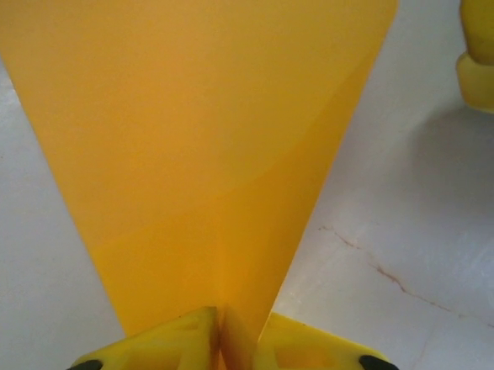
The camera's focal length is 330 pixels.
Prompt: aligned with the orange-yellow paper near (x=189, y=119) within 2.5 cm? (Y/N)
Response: N.

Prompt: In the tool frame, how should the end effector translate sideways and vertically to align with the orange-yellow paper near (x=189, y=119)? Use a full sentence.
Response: The alignment correction needed for the orange-yellow paper near (x=189, y=119) in the gripper frame is 1.2 cm left and 5.2 cm up.

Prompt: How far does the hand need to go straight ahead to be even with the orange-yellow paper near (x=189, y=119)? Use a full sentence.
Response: Depth-wise, along the approach, the orange-yellow paper near (x=189, y=119) lies in front of the fingers by 2.5 cm.

